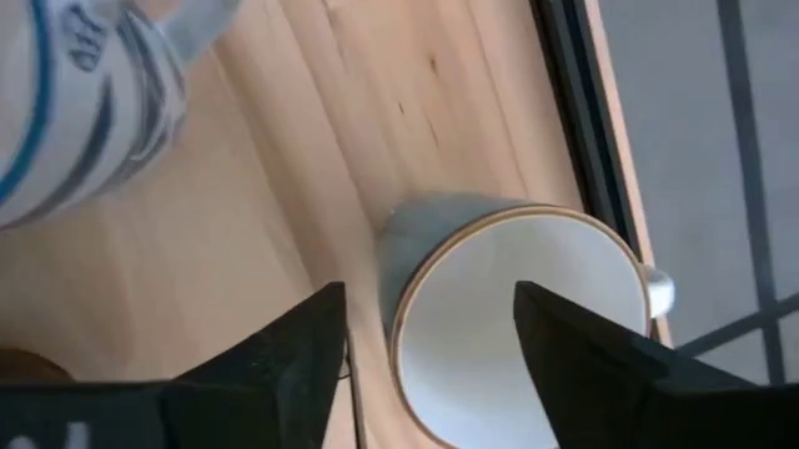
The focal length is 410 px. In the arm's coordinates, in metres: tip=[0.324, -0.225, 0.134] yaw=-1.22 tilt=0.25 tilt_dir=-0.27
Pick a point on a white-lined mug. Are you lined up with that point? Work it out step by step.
White-lined mug: at (467, 243)
Where the gripper would land: (412, 266)
Gap right in the image ≈ 0.019 m
Gap up in the image ≈ 0.007 m
Image right, in the arm's axes = (cos(yaw), sin(yaw)) = (cos(-1.22), sin(-1.22)) = (0.344, -0.939)
Image up, in the arm's axes = (-sin(yaw), cos(yaw)) = (0.939, 0.344)
Move = gap right × image right + gap up × image up = 0.019 × (0.344, -0.939) + 0.007 × (0.939, 0.344) = (0.013, -0.015) m
New position = tip + move = (0.324, -0.225) + (0.013, -0.015) = (0.337, -0.240) m
Distance to move = √(0.013² + (-0.015)²) = 0.01985 m
Lined up (within 0.02 m)? 0.01985 < 0.02, so yes
